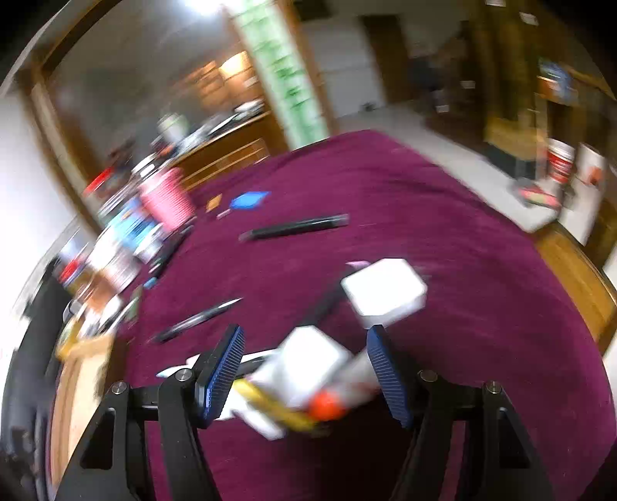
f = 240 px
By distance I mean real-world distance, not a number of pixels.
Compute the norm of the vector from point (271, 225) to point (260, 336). 0.168m.
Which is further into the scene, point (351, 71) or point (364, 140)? Point (351, 71).
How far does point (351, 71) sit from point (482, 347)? 4.548m.
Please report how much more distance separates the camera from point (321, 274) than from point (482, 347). 0.115m.
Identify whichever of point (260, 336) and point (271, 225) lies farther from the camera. Point (271, 225).
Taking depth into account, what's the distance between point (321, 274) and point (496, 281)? 0.180m.
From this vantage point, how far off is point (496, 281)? 0.162m.
